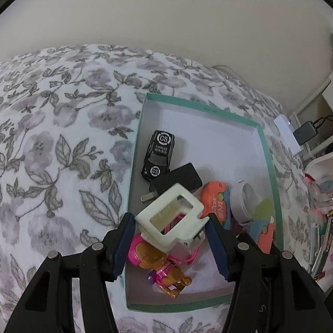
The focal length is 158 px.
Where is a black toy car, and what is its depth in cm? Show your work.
Location: (159, 153)
Edges: (145, 153), (170, 159)
Apparent size = √((170 - 145)² + (159 - 153)²) = 26 px
True size ≈ 3.2 cm
Distance from the camera = focal length × true size / apparent size = 158 × 3.2 / 26 = 19.4 cm
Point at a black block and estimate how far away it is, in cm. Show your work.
Location: (177, 179)
Edges: (156, 192), (198, 174)
Apparent size = √((198 - 156)² + (192 - 174)²) = 46 px
True size ≈ 5.0 cm
Distance from the camera = focal length × true size / apparent size = 158 × 5.0 / 46 = 17.2 cm
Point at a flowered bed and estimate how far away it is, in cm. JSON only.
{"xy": [42, 153], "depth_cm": 17.7}
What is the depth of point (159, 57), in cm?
33.3
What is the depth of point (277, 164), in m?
0.289
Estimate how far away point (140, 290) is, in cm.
14.9
